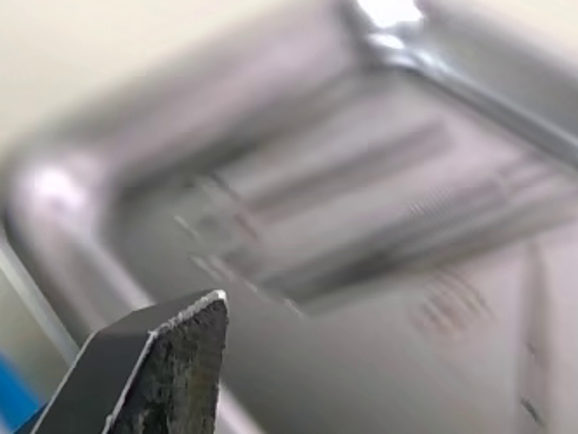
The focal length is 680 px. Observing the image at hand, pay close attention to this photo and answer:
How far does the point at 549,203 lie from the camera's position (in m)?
0.228

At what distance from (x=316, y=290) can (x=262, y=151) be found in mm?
72

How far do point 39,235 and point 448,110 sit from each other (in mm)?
160

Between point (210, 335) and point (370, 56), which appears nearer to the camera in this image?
point (210, 335)

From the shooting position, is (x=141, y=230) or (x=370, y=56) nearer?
(x=141, y=230)

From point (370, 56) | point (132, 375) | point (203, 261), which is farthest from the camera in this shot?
point (370, 56)

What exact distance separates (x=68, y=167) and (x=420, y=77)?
0.480 ft

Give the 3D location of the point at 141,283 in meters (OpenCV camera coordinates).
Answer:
(-0.050, 0.023, 0.241)

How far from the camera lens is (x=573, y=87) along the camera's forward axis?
0.817 feet

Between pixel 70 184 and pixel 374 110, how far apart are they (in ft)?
0.395

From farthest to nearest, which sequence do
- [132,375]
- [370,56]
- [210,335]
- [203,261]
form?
[370,56] → [203,261] → [210,335] → [132,375]

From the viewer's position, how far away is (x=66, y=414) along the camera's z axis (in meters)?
0.065

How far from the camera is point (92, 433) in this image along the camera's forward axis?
6.3cm

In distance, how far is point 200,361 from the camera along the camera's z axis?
90mm

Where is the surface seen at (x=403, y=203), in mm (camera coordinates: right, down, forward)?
(41, -5, 244)

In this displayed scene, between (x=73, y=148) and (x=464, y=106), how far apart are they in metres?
0.150

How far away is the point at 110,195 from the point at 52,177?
0.021 metres

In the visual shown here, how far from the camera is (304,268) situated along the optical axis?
23.6 cm

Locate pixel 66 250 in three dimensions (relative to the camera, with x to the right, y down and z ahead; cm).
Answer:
(-7.4, 1.2, 24.1)

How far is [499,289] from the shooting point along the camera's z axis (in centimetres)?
20.9

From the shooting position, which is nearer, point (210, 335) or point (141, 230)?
point (210, 335)

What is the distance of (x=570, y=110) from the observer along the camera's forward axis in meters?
0.246

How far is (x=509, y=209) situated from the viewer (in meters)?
0.230
